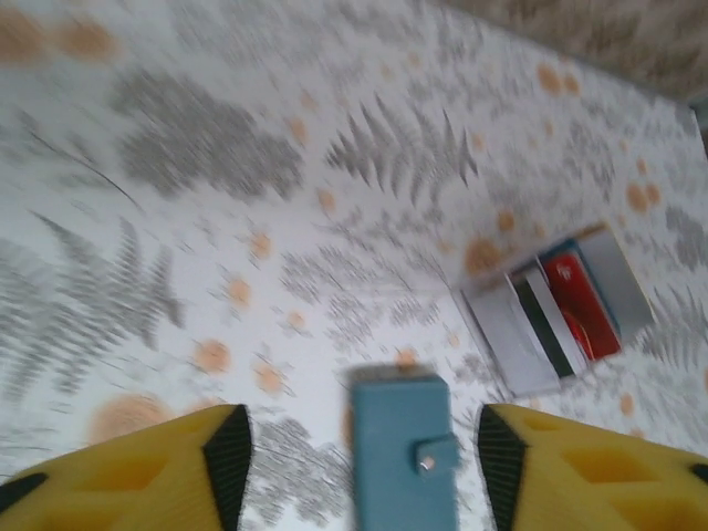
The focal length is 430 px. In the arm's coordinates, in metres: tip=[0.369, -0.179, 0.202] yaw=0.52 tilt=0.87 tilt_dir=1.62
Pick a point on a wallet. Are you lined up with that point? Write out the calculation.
Wallet: at (406, 454)
Where the gripper would land if lowered vertically: (212, 408)
Error right in the image ≈ 0.124 m
Error up in the image ≈ -0.031 m
Image right, in the arm's axes = (cos(yaw), sin(yaw)) = (cos(0.52), sin(0.52)) = (0.868, 0.497)
Image up, in the arm's axes = (-sin(yaw), cos(yaw)) = (-0.497, 0.868)
Move = error right × image right + error up × image up = 0.124 × (0.868, 0.497) + (-0.031) × (-0.497, 0.868) = (0.123, 0.035) m
Target = tip + move = (0.369, -0.179) + (0.123, 0.035) = (0.492, -0.144) m
Length of the move = √(0.123² + 0.035²) = 0.128 m
Lined up (within 0.02 m)? 0.128 ≥ 0.02, so no
